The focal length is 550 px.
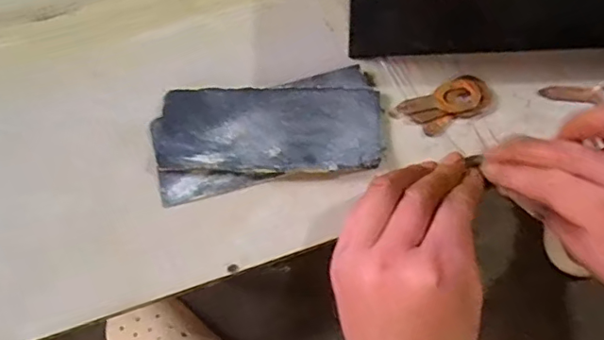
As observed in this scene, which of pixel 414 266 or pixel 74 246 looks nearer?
pixel 414 266

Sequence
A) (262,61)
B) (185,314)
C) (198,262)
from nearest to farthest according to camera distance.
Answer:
(198,262)
(262,61)
(185,314)

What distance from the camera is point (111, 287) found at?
1.036 ft

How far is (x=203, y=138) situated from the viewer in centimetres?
33.6

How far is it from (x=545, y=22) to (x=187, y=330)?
1.748 feet

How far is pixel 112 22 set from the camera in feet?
1.22

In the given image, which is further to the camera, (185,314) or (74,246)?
(185,314)

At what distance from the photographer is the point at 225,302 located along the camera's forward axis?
75.2 centimetres

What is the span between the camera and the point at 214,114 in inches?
13.54

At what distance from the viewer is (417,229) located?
27.3 cm

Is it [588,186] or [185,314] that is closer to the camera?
[588,186]

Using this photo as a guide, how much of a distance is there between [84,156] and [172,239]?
7.6cm

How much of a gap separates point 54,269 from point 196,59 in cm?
15.5

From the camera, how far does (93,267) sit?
1.045ft

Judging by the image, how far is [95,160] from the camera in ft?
1.10

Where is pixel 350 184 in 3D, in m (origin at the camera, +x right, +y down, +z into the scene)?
(0.029, 0.009, 0.329)

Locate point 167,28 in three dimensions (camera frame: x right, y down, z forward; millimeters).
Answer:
(-90, -95, 370)

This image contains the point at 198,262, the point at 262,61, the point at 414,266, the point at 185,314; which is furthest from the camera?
the point at 185,314

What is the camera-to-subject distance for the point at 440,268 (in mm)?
257

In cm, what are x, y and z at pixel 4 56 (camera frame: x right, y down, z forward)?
(-19.7, -7.5, 36.4)

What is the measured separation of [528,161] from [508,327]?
1.557 ft

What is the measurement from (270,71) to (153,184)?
10.3 centimetres

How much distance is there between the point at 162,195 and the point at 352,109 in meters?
0.13
